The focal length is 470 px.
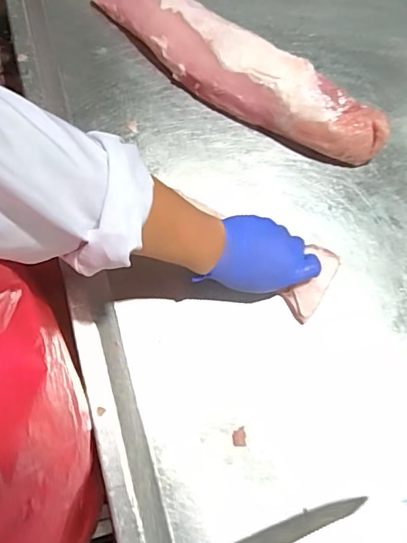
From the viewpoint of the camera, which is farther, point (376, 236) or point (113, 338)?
point (376, 236)

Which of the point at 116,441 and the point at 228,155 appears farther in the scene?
the point at 228,155

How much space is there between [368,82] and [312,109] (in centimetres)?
14.7

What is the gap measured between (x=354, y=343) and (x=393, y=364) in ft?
0.15

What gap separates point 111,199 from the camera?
0.34 m

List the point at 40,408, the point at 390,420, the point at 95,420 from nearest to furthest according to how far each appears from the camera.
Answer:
1. the point at 40,408
2. the point at 95,420
3. the point at 390,420

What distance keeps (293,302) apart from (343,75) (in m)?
0.34

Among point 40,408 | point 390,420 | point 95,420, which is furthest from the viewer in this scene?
point 390,420

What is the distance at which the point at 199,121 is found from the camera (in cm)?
62.5

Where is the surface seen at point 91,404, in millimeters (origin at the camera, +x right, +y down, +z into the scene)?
(-119, 136, 521)

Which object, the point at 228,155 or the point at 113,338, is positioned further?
the point at 228,155

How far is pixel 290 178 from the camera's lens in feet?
2.03

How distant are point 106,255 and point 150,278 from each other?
20.5 centimetres

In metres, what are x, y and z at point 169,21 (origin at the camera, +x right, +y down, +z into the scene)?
(-0.046, -0.342, 0.602)

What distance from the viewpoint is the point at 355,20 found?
0.69 m

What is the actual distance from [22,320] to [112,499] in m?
0.25

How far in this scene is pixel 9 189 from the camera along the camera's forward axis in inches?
10.90

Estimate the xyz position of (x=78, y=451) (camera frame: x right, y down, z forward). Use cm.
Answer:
(-10.6, 14.8, 42.3)

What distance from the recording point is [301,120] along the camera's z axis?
588 millimetres

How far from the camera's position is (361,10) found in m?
0.69

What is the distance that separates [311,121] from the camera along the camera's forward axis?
58.7 centimetres

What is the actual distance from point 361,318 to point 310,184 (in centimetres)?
17.5

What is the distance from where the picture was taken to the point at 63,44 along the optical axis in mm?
627
